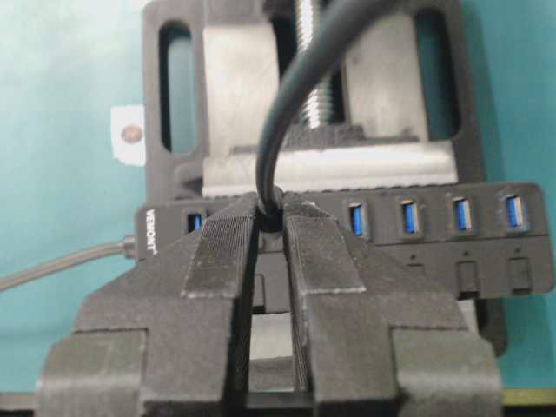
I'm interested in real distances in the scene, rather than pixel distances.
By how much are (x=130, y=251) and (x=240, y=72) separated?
0.09m

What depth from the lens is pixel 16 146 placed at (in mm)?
280

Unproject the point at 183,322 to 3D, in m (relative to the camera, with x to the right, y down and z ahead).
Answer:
(-0.014, 0.017, 0.086)

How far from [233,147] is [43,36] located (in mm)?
132

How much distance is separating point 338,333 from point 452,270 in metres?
0.14

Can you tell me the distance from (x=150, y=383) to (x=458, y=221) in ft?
0.56

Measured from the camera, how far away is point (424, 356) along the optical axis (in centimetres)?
8.1

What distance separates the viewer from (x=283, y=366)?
21.8 centimetres

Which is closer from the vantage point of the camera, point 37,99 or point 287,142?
point 287,142

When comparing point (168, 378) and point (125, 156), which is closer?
point (168, 378)

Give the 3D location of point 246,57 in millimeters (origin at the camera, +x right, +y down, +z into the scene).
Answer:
(-13, -70, 253)

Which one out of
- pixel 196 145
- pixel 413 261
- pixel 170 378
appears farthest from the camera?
pixel 196 145

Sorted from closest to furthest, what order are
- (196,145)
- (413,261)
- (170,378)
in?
1. (170,378)
2. (413,261)
3. (196,145)

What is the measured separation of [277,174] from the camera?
220mm

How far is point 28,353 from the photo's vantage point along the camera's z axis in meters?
0.26

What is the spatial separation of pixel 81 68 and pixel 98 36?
19 mm

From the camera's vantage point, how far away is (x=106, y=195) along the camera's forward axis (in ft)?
0.90

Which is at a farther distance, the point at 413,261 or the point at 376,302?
the point at 413,261

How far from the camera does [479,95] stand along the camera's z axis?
0.29 meters

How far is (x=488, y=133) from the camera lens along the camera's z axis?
28.6 centimetres

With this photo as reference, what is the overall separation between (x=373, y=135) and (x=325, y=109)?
0.090 feet

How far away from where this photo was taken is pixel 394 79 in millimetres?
254

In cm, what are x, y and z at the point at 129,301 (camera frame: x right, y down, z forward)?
(-2.3, 1.4, 9.1)
